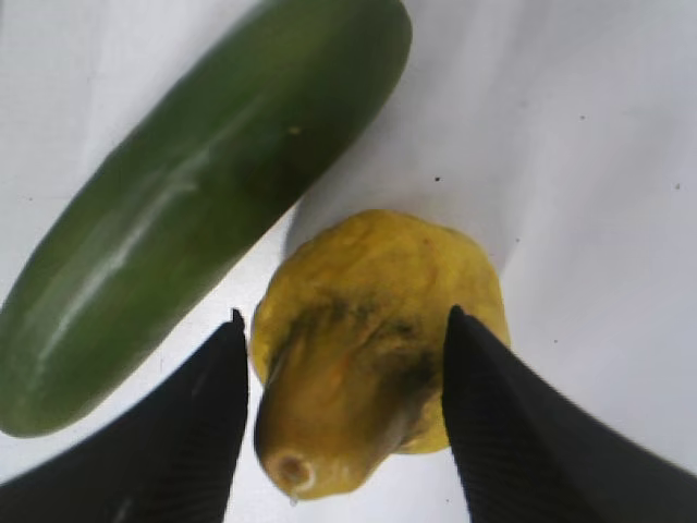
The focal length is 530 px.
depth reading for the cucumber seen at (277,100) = 4.8 in.
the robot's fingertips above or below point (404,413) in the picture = Above.
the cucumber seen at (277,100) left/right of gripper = Left.
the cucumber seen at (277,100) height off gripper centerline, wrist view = Up: 2.1 in.
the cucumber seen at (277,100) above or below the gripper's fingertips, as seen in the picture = Above.
